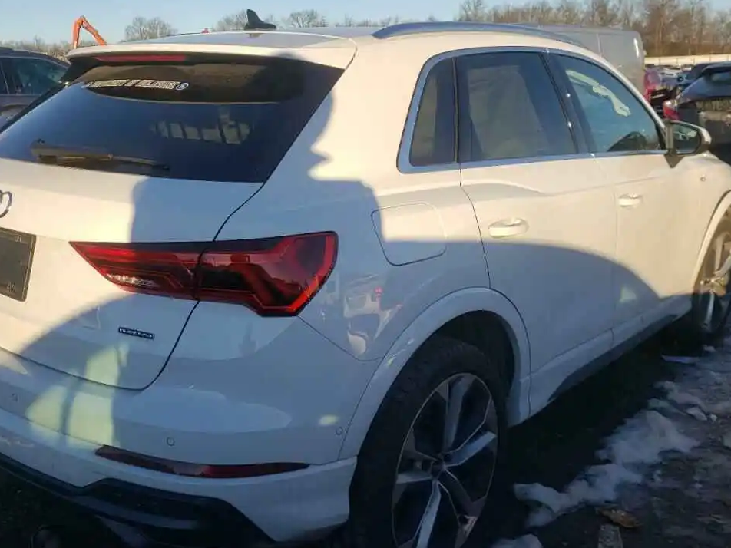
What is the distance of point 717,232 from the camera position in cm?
481

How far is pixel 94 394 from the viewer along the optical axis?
2.10 metres

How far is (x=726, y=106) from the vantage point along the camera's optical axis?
856 cm

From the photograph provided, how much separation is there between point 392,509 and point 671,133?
277 cm

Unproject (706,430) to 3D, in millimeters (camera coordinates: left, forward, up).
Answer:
(-1647, 3921, -755)

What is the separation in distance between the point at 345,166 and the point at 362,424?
0.75 m

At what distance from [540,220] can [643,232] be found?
105 cm

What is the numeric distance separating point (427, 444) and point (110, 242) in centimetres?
122

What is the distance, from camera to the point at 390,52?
2648mm

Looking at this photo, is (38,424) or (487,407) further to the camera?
(487,407)

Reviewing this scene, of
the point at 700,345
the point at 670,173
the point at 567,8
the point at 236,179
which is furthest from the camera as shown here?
the point at 567,8

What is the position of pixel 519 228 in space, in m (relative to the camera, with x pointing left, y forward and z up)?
(-0.56, 2.88, 0.17)

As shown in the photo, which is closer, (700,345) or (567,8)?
(700,345)

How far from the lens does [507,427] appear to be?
3075 mm

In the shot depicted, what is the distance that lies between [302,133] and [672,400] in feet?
9.41

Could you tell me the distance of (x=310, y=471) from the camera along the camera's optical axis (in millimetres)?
2148

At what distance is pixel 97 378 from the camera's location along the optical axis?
6.90ft

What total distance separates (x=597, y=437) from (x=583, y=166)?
1.32 metres

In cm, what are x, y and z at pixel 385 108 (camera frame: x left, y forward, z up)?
(-6, 251, 53)

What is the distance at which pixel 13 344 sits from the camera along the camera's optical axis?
2.27 m

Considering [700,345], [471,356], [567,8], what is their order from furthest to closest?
[567,8] > [700,345] > [471,356]

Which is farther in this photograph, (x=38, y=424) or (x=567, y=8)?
(x=567, y=8)

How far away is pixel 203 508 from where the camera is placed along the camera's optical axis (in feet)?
6.63
